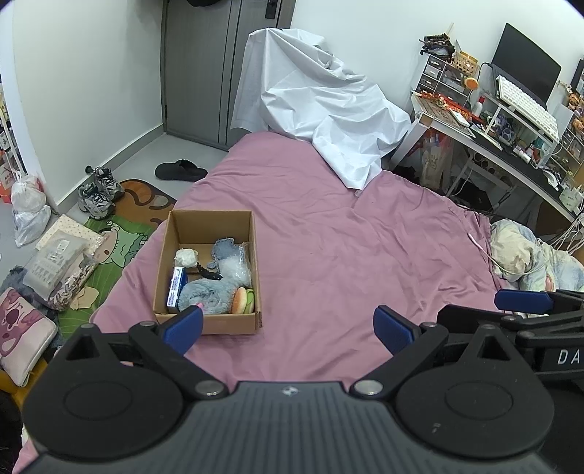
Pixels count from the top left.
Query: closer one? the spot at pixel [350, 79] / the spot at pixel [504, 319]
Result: the spot at pixel [504, 319]
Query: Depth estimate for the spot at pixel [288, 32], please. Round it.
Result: 0.87m
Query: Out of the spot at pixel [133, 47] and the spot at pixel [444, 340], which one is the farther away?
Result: the spot at pixel [133, 47]
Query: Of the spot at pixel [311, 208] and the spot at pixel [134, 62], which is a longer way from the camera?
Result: the spot at pixel [134, 62]
